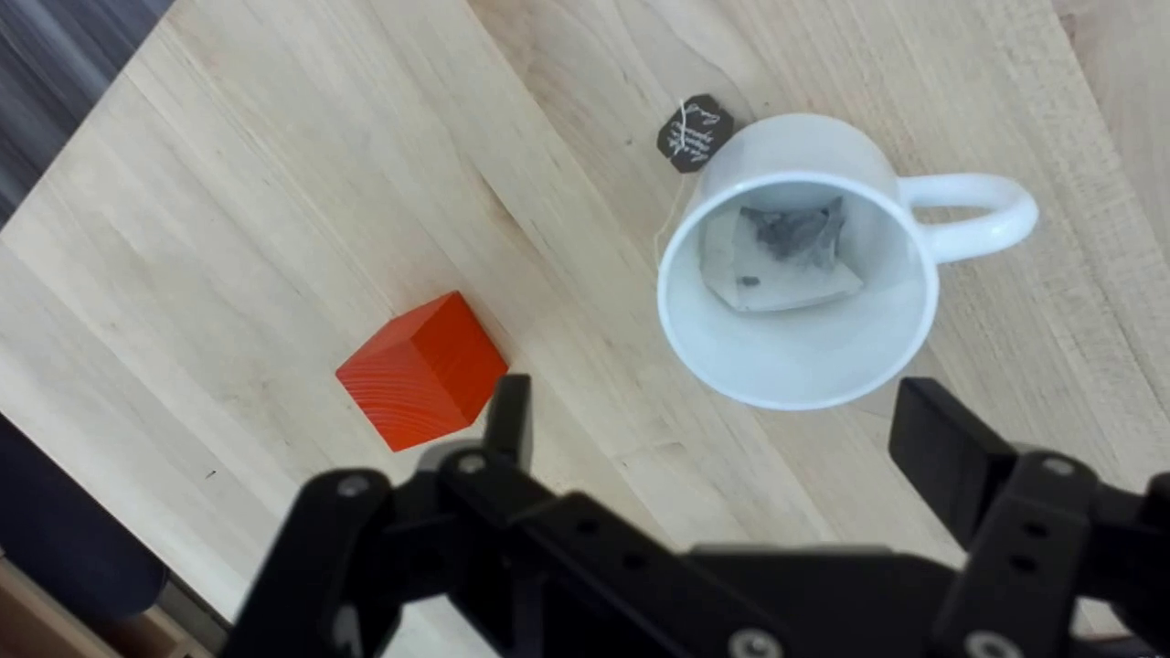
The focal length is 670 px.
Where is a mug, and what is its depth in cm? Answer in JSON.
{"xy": [806, 357], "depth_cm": 22.7}
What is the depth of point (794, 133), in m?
0.221
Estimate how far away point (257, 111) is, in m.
0.317
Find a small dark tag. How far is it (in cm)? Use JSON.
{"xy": [688, 144], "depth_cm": 27.0}
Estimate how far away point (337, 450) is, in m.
0.417
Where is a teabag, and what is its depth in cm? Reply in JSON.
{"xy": [773, 268], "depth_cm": 25.1}
